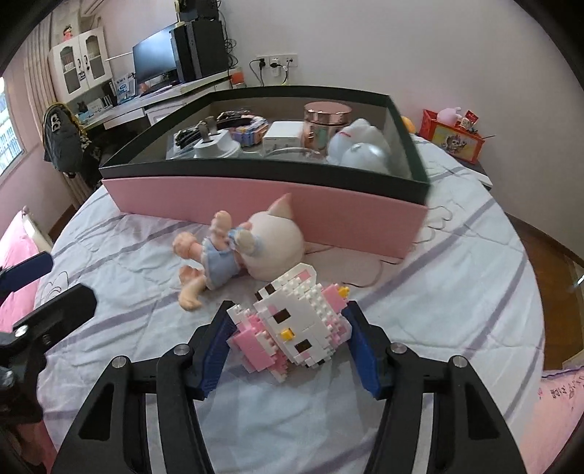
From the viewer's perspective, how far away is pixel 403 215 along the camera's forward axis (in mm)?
113

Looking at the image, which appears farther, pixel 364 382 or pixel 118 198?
pixel 118 198

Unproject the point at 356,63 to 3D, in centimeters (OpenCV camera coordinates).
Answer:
(36.5, -99.7, 84.9)

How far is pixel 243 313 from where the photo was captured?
98 millimetres

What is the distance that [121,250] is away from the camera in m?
0.159

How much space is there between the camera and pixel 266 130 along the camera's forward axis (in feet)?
0.790

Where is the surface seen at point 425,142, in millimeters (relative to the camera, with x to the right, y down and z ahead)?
(198, -155, 251)

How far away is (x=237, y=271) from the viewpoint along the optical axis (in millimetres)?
125

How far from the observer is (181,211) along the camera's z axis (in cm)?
16.7

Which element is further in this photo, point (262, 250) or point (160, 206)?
point (160, 206)

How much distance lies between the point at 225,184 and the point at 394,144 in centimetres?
16.3

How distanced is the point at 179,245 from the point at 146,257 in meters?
0.062

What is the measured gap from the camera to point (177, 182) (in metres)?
0.142

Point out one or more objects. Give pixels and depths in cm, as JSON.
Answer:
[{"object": "light blue dress", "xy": [226, 251], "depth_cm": 11.8}, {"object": "rose-gold metal-lidded jar", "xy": [324, 123], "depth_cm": 18.2}, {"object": "small white carton", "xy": [283, 132], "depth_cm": 21.3}, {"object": "white plush toy", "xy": [358, 145], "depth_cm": 14.2}]

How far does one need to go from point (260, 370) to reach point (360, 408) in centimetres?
5.3

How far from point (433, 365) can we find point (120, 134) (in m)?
2.022

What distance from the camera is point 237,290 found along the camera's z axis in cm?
13.3
